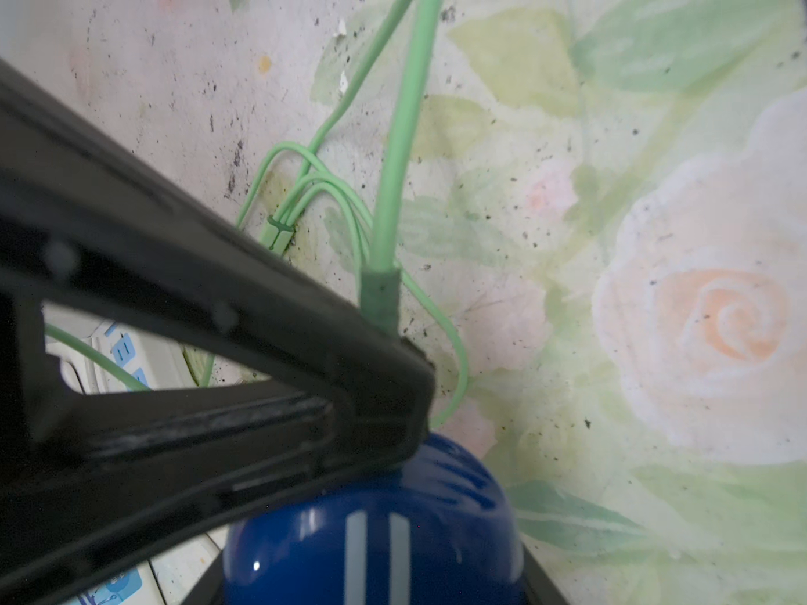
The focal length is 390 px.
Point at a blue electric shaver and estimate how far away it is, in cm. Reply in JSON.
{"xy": [307, 573], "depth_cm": 6.2}
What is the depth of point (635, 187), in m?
0.119
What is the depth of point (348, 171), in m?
0.174
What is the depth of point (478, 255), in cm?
14.9
